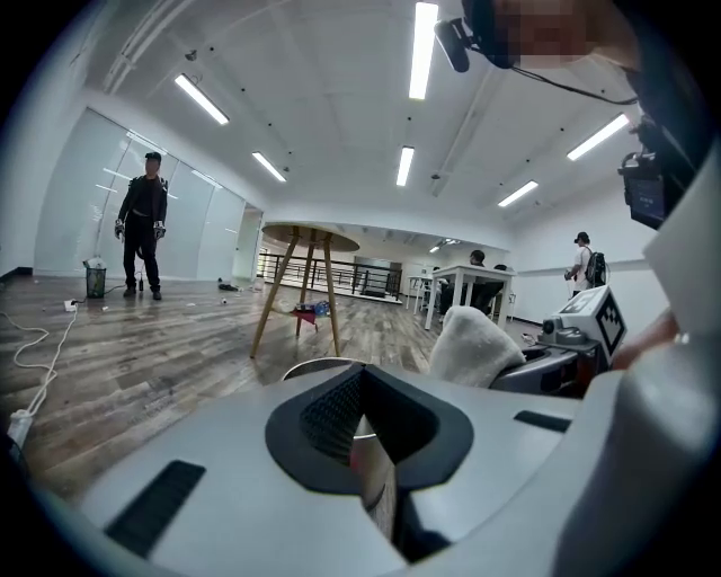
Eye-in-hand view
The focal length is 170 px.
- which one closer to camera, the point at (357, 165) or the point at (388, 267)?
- the point at (357, 165)
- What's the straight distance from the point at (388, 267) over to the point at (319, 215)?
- 2.69 m
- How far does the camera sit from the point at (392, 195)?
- 4.68 m
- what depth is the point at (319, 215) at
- 4.90 m
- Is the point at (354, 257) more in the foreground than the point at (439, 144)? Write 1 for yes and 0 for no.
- 0
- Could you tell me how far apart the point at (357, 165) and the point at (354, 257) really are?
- 2.79 m
